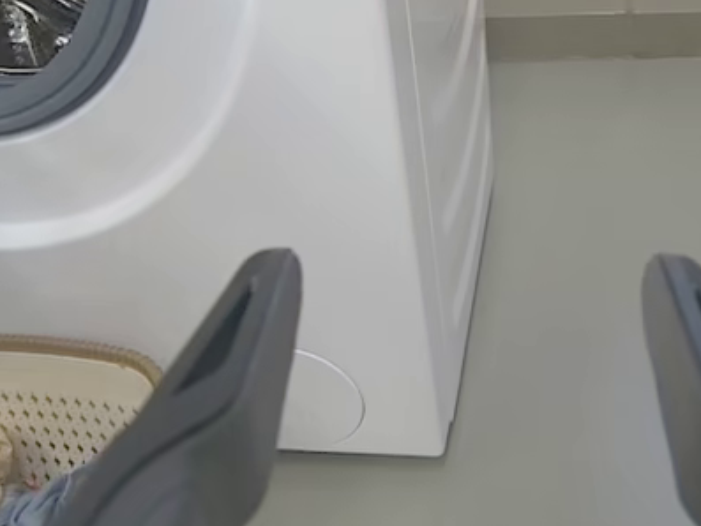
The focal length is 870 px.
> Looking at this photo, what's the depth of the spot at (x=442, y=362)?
It's about 635 mm away.
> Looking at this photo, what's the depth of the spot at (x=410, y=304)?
It's about 564 mm away.
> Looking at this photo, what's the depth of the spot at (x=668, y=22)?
It's about 1125 mm away.
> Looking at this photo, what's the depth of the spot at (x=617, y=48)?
It's about 1156 mm away.
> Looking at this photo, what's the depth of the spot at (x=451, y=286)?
It's about 664 mm away.
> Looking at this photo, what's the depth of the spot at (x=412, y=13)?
It's about 495 mm away.
